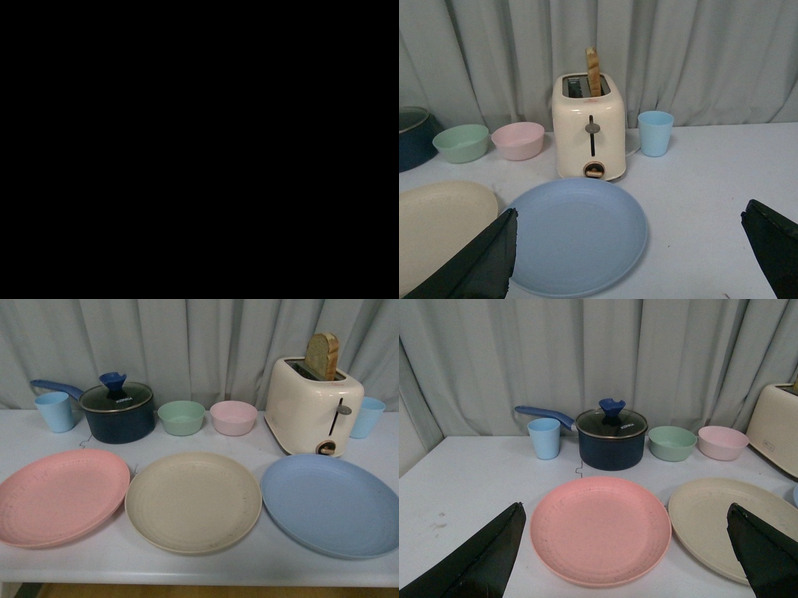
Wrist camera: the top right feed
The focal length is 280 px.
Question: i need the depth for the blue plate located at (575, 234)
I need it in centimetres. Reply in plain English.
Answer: That's 42.5 centimeters.

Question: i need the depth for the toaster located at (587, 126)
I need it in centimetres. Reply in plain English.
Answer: That's 45.5 centimeters.

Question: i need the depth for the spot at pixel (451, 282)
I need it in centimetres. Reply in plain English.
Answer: That's 6.5 centimeters.

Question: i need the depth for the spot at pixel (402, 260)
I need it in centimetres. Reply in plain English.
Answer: That's 39.2 centimeters.

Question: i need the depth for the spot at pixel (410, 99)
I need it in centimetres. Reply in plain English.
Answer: That's 65.6 centimeters.

